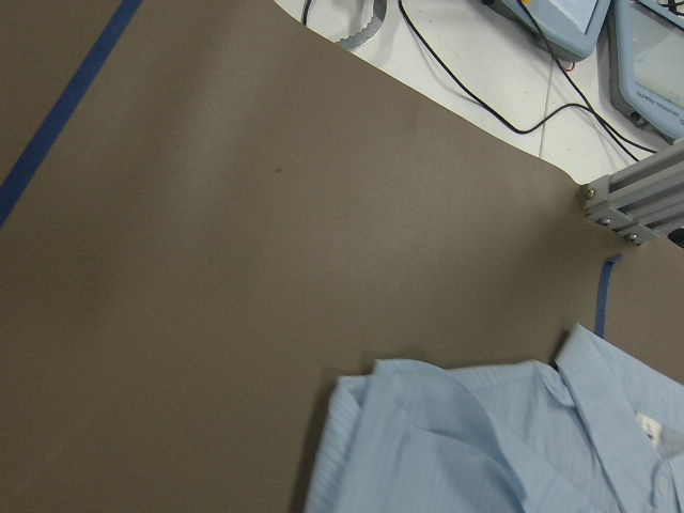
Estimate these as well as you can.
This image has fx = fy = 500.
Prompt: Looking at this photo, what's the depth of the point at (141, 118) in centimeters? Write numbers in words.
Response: Twenty-nine centimetres.

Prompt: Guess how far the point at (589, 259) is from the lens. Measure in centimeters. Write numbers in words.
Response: Forty-one centimetres.

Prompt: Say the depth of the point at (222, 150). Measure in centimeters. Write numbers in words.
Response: Thirty centimetres.

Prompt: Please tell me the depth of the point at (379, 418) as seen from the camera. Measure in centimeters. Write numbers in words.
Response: Twenty-nine centimetres.

